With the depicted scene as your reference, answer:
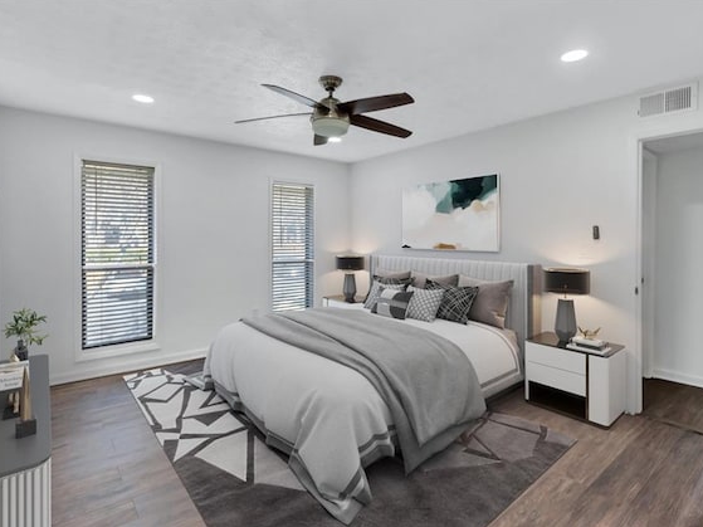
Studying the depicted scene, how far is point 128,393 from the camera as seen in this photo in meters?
3.81

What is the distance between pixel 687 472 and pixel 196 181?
5170 mm

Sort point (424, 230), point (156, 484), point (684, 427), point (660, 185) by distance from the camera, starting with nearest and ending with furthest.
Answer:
point (156, 484)
point (684, 427)
point (660, 185)
point (424, 230)

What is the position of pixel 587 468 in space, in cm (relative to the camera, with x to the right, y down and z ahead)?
(150, 130, 244)

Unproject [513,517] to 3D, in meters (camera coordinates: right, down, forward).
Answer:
(0.85, 1.33, 2.03)

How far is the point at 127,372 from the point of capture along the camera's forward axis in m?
4.38

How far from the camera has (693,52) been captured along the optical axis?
250 cm

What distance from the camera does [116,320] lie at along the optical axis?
443cm

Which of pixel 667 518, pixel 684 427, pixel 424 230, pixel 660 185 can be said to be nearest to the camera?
pixel 667 518

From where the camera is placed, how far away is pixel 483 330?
358 cm

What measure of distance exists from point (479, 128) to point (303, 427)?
3574 mm

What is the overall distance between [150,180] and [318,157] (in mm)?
2300

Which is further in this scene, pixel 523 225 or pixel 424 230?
pixel 424 230

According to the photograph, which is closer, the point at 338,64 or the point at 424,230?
the point at 338,64

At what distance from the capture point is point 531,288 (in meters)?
3.80

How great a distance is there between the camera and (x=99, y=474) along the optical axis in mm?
2504

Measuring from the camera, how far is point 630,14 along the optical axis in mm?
2108

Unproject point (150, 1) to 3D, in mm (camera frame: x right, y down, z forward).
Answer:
(-1039, -1356, 2096)

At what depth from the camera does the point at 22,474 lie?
1.68 metres

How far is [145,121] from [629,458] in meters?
5.08

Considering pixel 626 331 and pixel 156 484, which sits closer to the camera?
pixel 156 484

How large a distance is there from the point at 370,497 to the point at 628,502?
4.68 ft

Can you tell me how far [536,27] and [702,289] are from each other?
10.3ft
